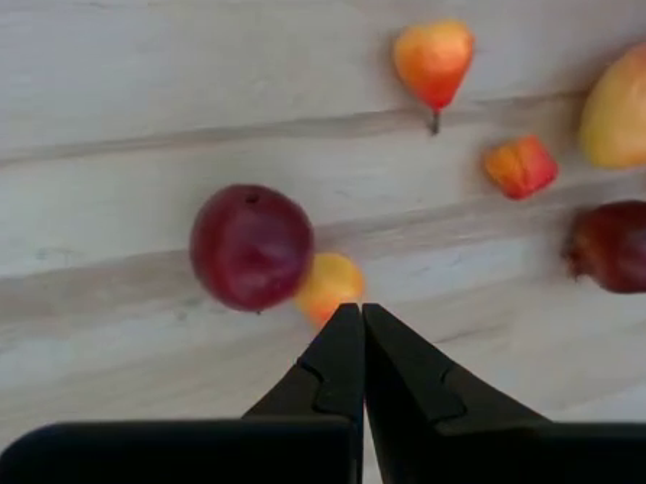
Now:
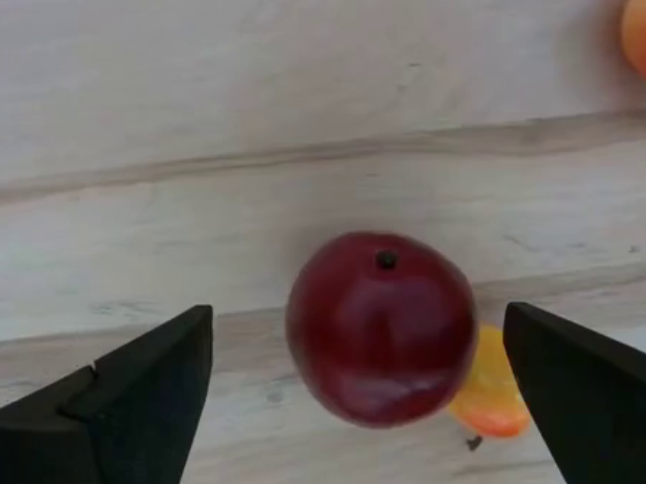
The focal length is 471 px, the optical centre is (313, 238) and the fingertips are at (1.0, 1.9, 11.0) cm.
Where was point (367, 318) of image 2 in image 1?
[242, 233]
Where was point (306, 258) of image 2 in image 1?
[200, 205]
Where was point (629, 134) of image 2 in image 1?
[409, 123]
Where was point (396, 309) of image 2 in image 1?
[260, 227]
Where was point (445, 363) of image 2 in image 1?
[288, 257]
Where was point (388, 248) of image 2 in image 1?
[253, 192]
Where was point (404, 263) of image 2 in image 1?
[263, 199]
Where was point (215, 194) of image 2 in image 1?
[127, 166]
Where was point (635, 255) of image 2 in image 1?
[420, 204]
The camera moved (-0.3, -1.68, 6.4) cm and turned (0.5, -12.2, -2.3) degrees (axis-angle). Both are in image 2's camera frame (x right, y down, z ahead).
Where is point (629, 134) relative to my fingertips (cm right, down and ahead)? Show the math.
Same point in image 1: (409, 123)
Lens distortion: small
With the camera's turn undone = (409, 123) rotated by (-0.5, 12.2, 2.3) degrees = (525, 126)
Shift in x = 525 - 629 = -104 px
Pixels from centre = 525 - 313 = 212 px
Depth = (focal length * move right - pixels from centre * move ahead) / shift = (471 * (-0.3) - 212 * 6.4) / (-104) = (-141.3 - 1356.8) / (-104) = -1498.1 / (-104) = 14.4 cm
Right of the camera = (x - centre x) * depth / focal length = (629 - 313) * 14.4 / 471 = 9.7 cm
Down from the camera = (y - centre y) * depth / focal length = (134 - 238) * 14.4 / 471 = -3.2 cm
Offset = (right, down, depth) - fingertips = (9.7, -3.2, 14.4) - (1.0, 1.9, 11.0) = (8.7, -5.1, 3.4) cm
Between the fingers? no
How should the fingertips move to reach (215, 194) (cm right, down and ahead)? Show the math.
Same point in image 1: (127, 166)
Lens distortion: small
With the camera's turn undone = (127, 166) rotated by (-0.5, 12.2, 2.3) degrees = (238, 169)
Shift in y = 169 - 194 = -25 px
Pixels from centre = 169 - 238 = -69 px
Depth = (focal length * move down - pixels from centre * move ahead) / shift = (471 * (-1.68) - (-69) * 6.4) / (-25) = (-791.28 - (-441.6)) / (-25) = -349.68 / (-25) = 14.0 cm
Right of the camera = (x - centre x) * depth / focal length = (215 - 313) * 14.0 / 471 = -2.9 cm
Down from the camera = (y - centre y) * depth / focal length = (194 - 238) * 14.0 / 471 = -1.3 cm
Offset = (right, down, depth) - fingertips = (-2.9, -1.3, 14.0) - (1.0, 1.9, 11.0) = (-3.9, -3.2, 3.0) cm
Between the fingers? no
